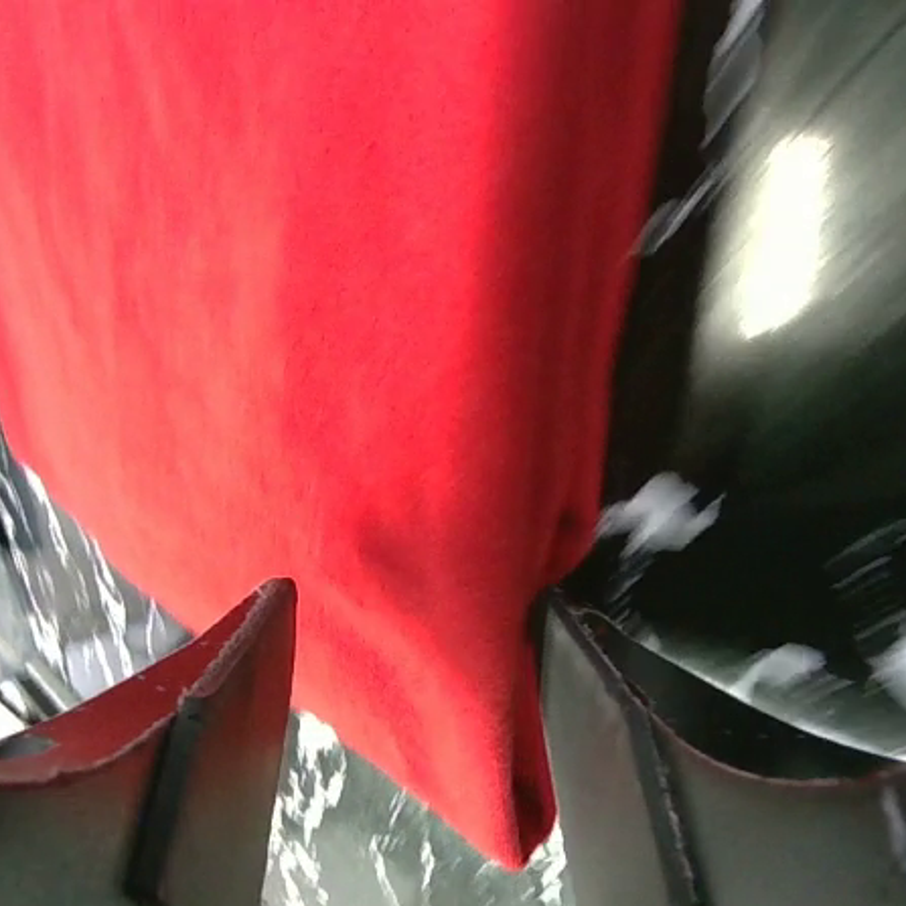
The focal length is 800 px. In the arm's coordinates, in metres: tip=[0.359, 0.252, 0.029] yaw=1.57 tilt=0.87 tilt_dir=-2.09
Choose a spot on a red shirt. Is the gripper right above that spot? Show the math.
Red shirt: pixel (292, 305)
Spot straight below the gripper: (418, 595)
Gap right in the picture ≈ -0.033 m
Gap up in the picture ≈ 0.049 m
Picture right, in the arm's axes = (cos(yaw), sin(yaw)) = (cos(1.57), sin(1.57)) = (0.001, 1.000)
Picture up, in the arm's axes = (-sin(yaw), cos(yaw)) = (-1.000, 0.001)
Move = gap right · picture right + gap up · picture up = -0.033 · (0.001, 1.000) + 0.049 · (-1.000, 0.001) = (-0.049, -0.033) m
Target = tip + move = (0.359, 0.252) + (-0.049, -0.033) = (0.310, 0.219) m
Length of the move = √((-0.049)² + (-0.033)²) = 0.059 m
Lined up (within 0.02 m)? 0.059 ≥ 0.02, so no
